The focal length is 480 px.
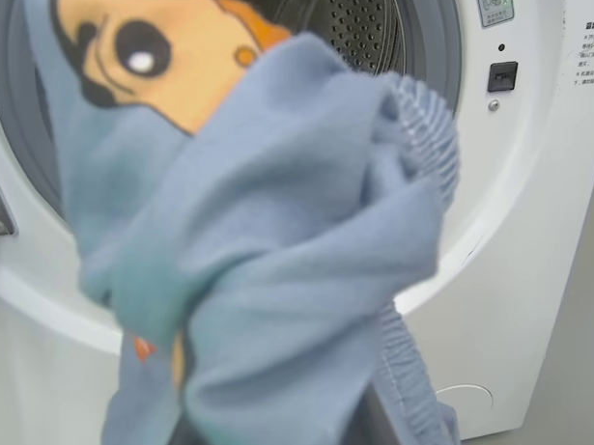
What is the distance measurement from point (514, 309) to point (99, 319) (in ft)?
1.24

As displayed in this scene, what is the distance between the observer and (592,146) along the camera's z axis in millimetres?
375

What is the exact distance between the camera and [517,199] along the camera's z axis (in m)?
0.39

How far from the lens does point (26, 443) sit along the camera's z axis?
17.46 inches

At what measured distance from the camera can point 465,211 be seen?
1.334 feet

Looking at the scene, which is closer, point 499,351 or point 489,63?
point 489,63

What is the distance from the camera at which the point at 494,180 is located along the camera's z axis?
39.4 centimetres

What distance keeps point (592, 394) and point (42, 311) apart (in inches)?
26.12

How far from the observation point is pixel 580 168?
0.38 meters

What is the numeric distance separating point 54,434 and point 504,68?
1.637 ft

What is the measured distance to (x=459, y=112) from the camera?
14.24 inches

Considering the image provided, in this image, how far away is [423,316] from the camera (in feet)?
1.46

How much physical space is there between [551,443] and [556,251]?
0.954 ft

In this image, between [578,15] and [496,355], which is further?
[496,355]

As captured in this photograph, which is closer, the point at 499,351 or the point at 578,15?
the point at 578,15

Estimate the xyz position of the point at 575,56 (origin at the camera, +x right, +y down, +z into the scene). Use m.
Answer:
(0.199, -0.119, 0.332)

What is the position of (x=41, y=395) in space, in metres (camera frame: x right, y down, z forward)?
(-0.221, 0.150, 0.414)

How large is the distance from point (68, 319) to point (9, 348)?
0.05 m

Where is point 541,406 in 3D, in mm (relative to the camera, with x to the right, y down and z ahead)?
(317, 239, 620)

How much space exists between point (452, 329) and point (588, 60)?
26.1 cm

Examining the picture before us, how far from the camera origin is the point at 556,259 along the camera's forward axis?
1.424ft
